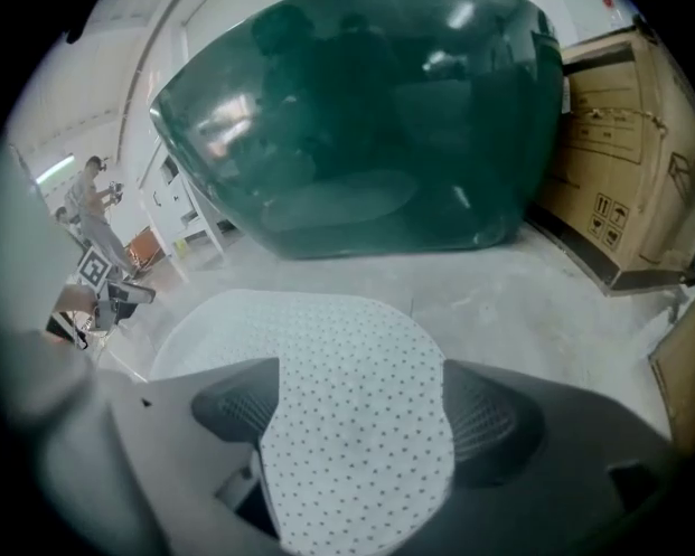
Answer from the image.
between the surface at (270, 158) and the surface at (336, 420) which is further from camera -> surface at (270, 158)
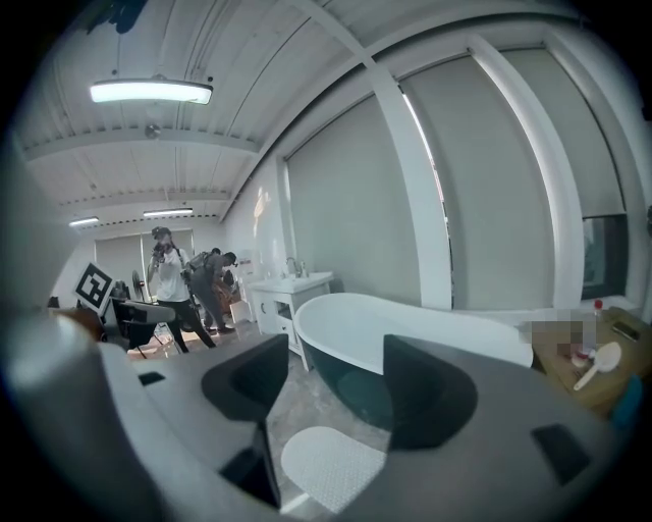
between the surface at (440, 233) and the surface at (314, 304) which is further from camera -> surface at (314, 304)
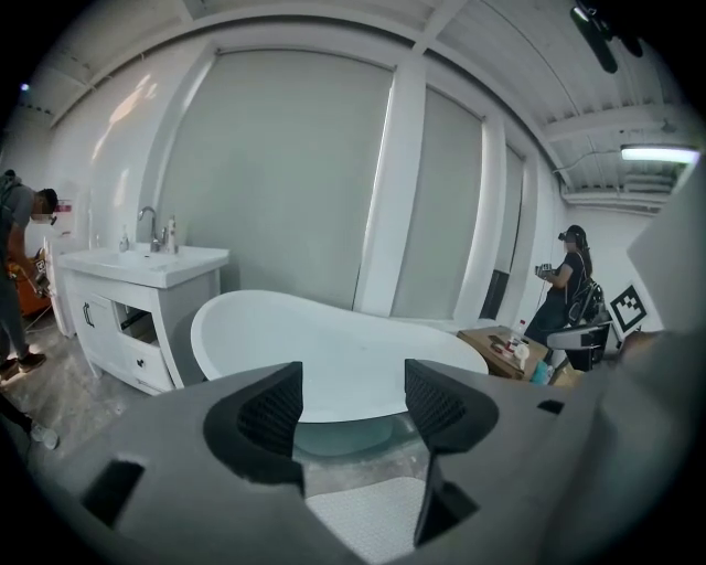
between the surface at (335, 343) and the surface at (295, 290) which is further from camera -> surface at (295, 290)
